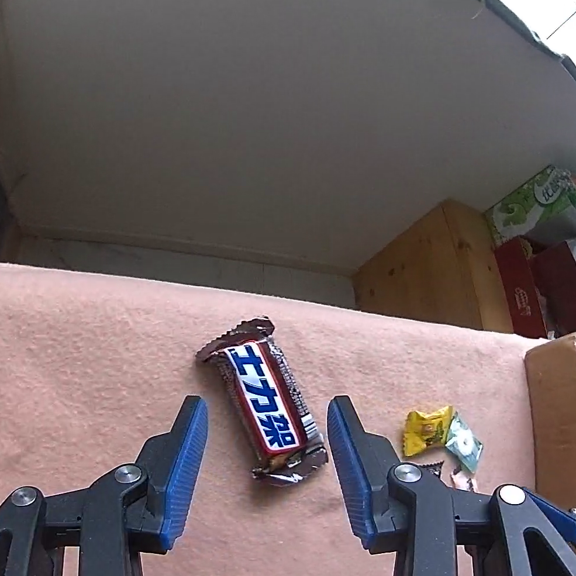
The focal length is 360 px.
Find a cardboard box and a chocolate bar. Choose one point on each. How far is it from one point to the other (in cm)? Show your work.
Cardboard box: at (571, 368), depth ≈ 21.7 cm
Chocolate bar: at (282, 429), depth ≈ 15.7 cm
Difference in the image plane ≈ 24.6 cm
Depth difference = 21.7 - 15.7 = 6.0 cm
Distance = √(difference in the image plane² + depth difference²) = √(24.6² + 6.0²) = 25.3 cm
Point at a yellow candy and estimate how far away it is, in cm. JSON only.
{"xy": [425, 429], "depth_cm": 19.5}
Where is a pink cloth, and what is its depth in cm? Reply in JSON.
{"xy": [80, 373], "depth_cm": 14.8}
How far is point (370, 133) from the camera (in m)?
0.574
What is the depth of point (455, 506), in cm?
6.7
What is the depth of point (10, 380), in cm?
13.4
